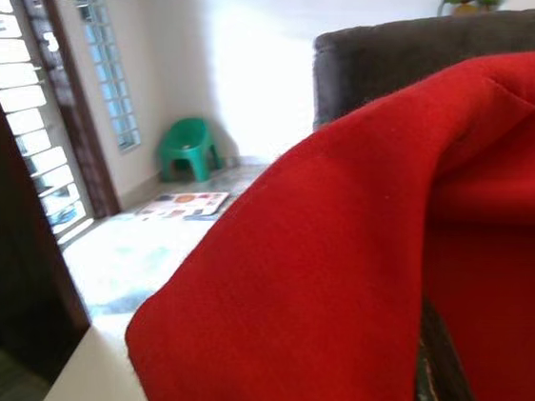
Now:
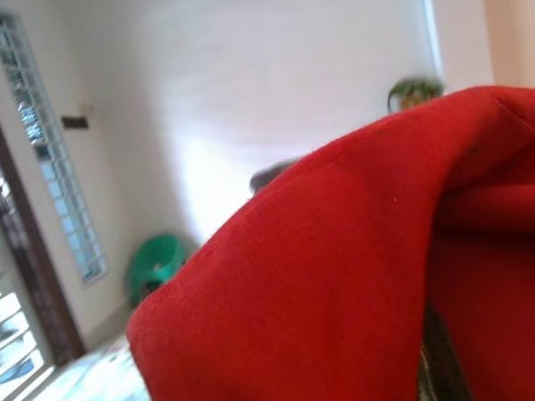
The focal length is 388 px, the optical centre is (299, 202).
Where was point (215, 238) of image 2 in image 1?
on the gripper
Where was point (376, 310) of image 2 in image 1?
on the gripper
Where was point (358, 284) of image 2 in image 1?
on the gripper
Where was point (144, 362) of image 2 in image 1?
on the gripper
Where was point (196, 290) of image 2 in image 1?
on the gripper
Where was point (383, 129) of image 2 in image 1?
on the gripper
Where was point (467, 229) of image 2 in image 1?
on the gripper
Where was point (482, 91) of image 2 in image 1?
on the gripper
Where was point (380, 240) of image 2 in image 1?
on the gripper
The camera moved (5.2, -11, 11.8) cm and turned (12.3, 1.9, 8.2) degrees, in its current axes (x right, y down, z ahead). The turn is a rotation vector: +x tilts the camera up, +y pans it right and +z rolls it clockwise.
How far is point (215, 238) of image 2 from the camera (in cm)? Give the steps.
In image 1: it moves with the camera, so can't triangulate
Depth: about 7.2 cm
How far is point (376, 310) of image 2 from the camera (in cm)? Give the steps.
In image 1: it moves with the camera, so can't triangulate
Depth: about 6.2 cm
